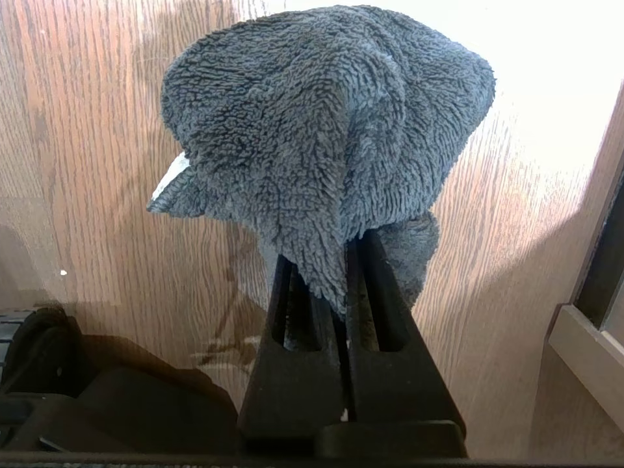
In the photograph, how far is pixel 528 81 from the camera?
46.0 cm

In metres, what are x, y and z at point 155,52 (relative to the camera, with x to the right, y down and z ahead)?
(-0.157, -0.180, 0.411)

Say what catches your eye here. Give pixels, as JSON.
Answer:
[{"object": "fluffy dark grey cloth", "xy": [324, 124]}]

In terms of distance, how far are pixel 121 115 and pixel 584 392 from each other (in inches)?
30.54

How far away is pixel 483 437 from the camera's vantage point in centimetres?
69.7

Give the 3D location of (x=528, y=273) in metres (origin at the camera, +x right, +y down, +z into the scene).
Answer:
(0.290, 0.054, 0.575)

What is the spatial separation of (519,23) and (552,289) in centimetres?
35.5

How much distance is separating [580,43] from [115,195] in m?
0.535

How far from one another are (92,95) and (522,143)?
1.555 feet

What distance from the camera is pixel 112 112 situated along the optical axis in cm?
43.5

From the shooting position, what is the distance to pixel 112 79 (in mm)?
421

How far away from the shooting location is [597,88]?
481mm

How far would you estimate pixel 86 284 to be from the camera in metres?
0.522

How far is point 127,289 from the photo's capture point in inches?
20.76

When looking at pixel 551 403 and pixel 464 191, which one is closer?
pixel 464 191

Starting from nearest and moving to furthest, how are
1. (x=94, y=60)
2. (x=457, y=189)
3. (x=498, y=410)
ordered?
(x=94, y=60)
(x=457, y=189)
(x=498, y=410)

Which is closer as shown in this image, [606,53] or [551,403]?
[606,53]

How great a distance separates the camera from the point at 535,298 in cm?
59.6
